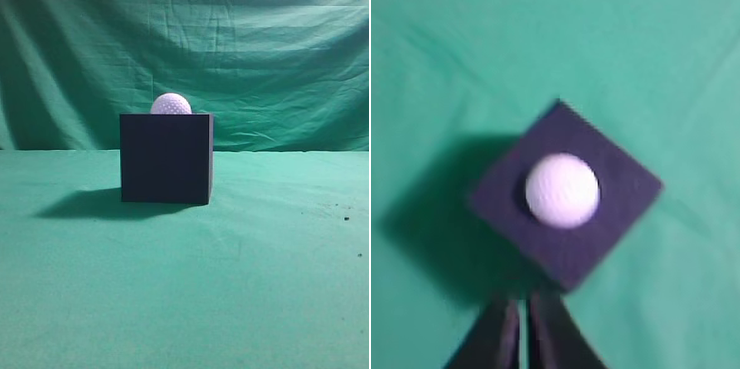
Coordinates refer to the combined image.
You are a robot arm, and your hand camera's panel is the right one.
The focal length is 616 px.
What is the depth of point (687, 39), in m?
0.473
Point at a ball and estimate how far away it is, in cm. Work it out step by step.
Position in the image: (560, 190)
Edge pixels: (525, 191), (599, 191)
Span in the image = 599 - 525 = 74 px
Physical span ≈ 4.4 cm
Depth = focal length * physical span / span in the image = 616 * 4.4 / 74 = 36.6 cm
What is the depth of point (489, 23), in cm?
49.2
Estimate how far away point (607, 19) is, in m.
0.484
